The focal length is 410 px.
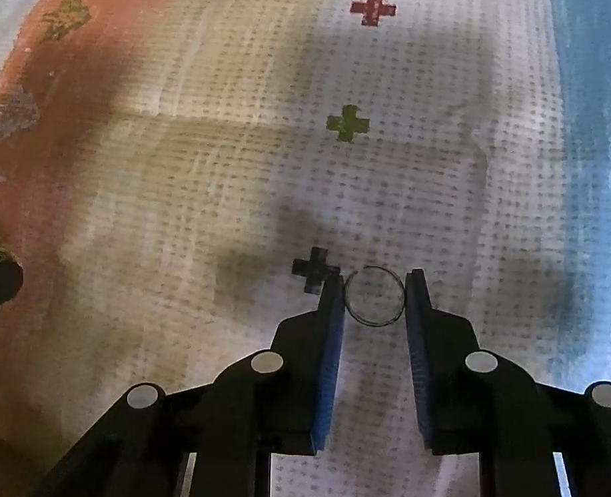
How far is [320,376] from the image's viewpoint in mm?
82

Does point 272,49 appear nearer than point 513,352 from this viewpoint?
No

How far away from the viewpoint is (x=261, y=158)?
0.500 ft

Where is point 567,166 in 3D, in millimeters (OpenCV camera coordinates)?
(97, -29, 128)

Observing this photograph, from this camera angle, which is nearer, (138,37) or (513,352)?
(513,352)

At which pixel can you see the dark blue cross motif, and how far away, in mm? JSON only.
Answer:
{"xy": [315, 268], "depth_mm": 141}

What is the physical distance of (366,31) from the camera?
0.507 ft

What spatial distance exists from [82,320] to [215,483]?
0.126 meters

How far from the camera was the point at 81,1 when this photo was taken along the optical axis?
194mm

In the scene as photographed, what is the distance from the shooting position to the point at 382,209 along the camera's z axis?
0.140 meters

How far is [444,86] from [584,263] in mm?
86

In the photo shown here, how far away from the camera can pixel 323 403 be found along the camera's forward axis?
3.11 inches

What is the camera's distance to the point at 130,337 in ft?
0.489

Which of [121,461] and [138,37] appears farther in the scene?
[138,37]

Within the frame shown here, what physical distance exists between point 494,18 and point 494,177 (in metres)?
0.078

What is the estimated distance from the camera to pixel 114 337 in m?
0.150

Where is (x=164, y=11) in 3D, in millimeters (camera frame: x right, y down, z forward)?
(-79, -118, 179)
